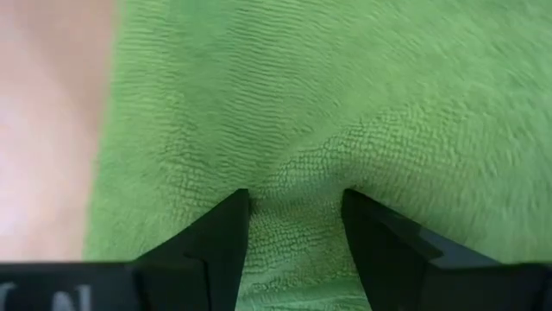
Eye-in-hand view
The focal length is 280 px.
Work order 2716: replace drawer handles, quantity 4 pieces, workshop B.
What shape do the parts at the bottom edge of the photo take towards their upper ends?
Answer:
They taper to narrow, angular tips.
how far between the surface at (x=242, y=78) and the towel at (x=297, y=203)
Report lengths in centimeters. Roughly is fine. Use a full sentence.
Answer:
As the crow flies, the surface at (x=242, y=78) to the towel at (x=297, y=203) is 5 cm.
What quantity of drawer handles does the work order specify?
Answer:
The work order specifies 4 pieces.
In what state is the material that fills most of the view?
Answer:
Slightly rumpled, with soft creases
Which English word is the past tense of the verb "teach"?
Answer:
The past tense of "teach" is "taught".
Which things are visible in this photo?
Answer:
A green towel, a pale pinkish surface and two black gripper fingers are visible.
